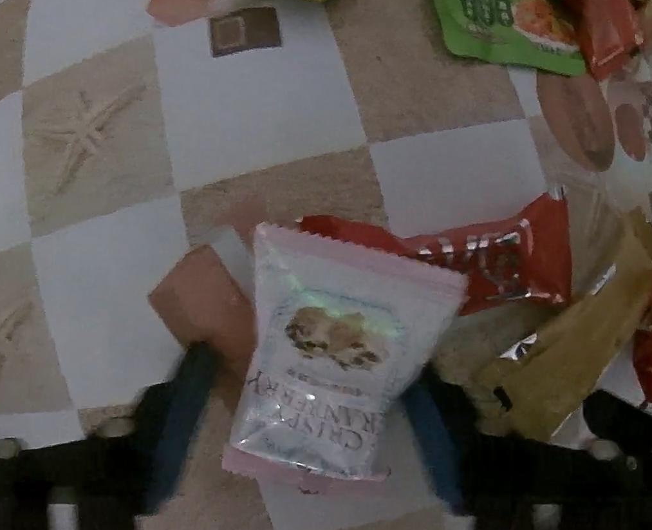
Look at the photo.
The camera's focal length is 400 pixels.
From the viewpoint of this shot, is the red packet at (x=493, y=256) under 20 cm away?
Yes
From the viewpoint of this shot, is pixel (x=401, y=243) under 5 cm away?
No
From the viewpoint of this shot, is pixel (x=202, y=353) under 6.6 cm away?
No
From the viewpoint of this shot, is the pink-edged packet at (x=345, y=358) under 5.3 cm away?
No
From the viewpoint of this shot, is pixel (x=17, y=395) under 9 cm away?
No
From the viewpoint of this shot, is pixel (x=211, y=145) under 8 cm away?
No
